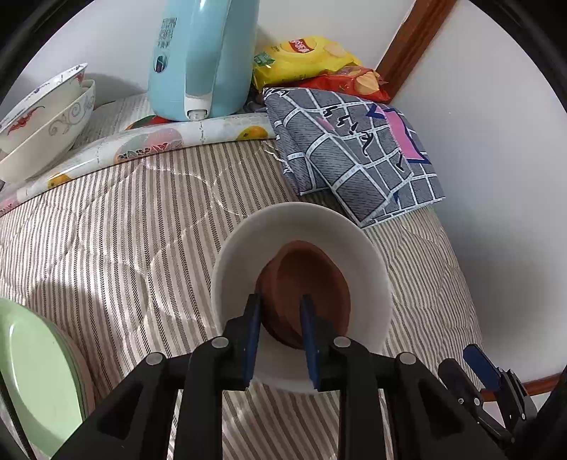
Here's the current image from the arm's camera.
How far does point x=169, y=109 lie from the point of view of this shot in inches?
8.0 inches or so.
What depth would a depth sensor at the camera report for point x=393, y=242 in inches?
9.6 inches or so.
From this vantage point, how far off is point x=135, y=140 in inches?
6.9 inches from the camera.
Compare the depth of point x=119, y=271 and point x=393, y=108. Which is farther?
The farther one is point x=393, y=108.
